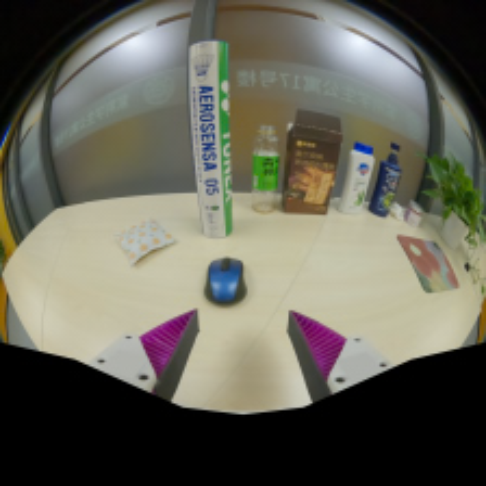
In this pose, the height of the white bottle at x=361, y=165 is 19.1 centimeters.
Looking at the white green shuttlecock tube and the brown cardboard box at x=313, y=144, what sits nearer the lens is the white green shuttlecock tube.
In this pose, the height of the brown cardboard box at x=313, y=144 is 24.2 centimeters.
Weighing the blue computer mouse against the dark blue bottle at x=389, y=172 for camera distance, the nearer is the blue computer mouse.
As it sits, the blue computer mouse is 3.5 centimeters tall.
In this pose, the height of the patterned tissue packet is 2.6 centimeters.
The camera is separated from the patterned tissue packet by 35.3 centimeters.
